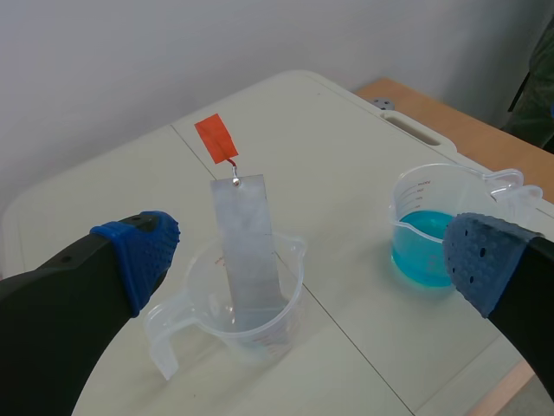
- What is the distance between the camera and the point at (98, 376)? Tell me briefly.
- The depth is 0.306 metres.
- Determine whether the point at (192, 134) or the point at (456, 259) is closer to the camera. Tell me briefly.
- The point at (456, 259), I think.
- Depth reading at the point at (16, 94)? Tell me briefly.
- Estimated at 0.541 metres.
- Has the point at (67, 64) got more than 1 metre of space between it and the camera? Yes or no?
- No.
- How far is the point at (67, 64) to the point at (531, 283)? Tell me briefly.
- I'd say 0.681 metres.
